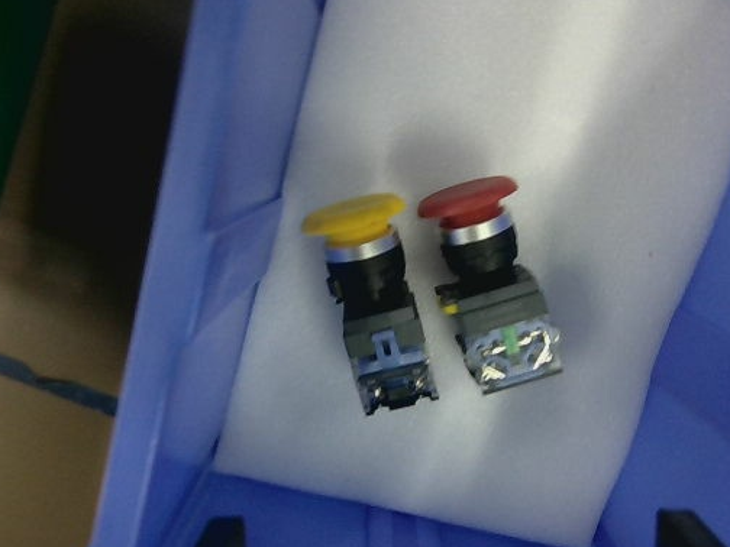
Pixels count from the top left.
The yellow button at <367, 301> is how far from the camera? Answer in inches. 9.8
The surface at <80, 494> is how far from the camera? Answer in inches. 13.2
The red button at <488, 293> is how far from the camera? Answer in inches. 9.8
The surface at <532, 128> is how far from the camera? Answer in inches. 10.9
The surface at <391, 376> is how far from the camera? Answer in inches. 9.9
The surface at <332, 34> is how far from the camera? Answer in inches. 10.6
